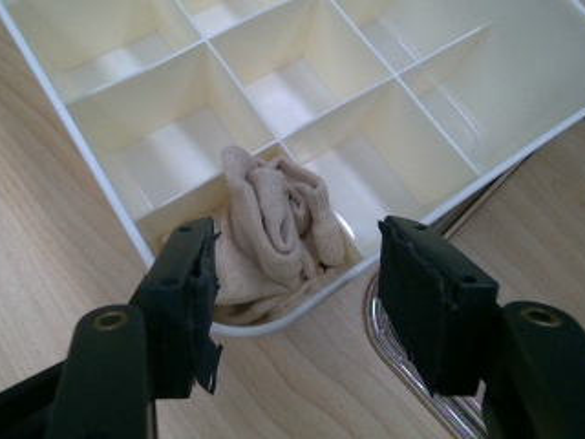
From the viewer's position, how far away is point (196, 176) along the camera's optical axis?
0.201m

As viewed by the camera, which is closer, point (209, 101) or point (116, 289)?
point (116, 289)

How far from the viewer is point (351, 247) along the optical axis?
0.158m

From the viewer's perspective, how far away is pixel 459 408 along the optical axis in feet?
0.617

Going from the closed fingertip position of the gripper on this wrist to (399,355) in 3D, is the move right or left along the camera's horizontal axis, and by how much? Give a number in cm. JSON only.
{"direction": "right", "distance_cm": 4.9}

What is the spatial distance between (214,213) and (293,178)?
0.044 metres

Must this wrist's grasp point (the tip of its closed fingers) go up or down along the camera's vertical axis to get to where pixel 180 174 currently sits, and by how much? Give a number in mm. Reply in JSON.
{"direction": "up", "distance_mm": 29}

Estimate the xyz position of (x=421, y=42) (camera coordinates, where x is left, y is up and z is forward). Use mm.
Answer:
(-74, 102, 235)

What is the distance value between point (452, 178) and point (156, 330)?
0.155 m

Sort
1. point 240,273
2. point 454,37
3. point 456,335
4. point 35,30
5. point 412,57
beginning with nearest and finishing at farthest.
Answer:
point 456,335 < point 240,273 < point 35,30 < point 454,37 < point 412,57

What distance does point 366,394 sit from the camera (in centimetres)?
18.5

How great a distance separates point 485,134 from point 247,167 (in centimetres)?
15.1

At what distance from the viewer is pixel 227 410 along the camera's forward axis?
173mm

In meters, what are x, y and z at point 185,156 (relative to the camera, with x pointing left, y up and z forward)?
(0.056, 0.033, 0.203)

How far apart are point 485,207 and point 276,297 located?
0.134 metres

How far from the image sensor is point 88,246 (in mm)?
184

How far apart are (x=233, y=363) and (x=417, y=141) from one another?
13.3cm

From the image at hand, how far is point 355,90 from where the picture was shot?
0.209m

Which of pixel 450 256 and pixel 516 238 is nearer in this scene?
pixel 450 256

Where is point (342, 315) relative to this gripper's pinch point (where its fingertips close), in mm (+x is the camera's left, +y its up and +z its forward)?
(-23, -40, 81)

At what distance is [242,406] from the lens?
17.4 centimetres

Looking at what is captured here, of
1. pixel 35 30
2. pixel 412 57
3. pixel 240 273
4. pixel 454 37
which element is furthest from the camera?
pixel 412 57

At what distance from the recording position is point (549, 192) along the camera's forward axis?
0.233 meters

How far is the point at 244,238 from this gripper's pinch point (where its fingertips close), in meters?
0.042

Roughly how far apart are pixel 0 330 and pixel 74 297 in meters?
0.033

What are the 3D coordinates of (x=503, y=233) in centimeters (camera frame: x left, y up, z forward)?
(-11.2, -0.7, 22.1)

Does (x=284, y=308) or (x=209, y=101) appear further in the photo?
(x=209, y=101)
